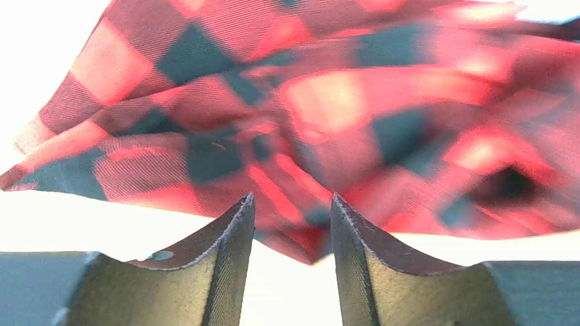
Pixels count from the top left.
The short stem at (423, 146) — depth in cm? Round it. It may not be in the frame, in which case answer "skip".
skip

The shirt at (340, 122) is how far from the camera in cm? Round it. It may not be in the frame, in which case answer "skip".
18cm

Tell me if point (172, 132) is nearer to the camera than 7cm. Return a boolean.
false

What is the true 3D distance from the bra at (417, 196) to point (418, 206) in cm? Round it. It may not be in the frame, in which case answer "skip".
skip

how much further back is point (451, 76) compared to point (70, 286)
In cm, please. Round it.
14cm

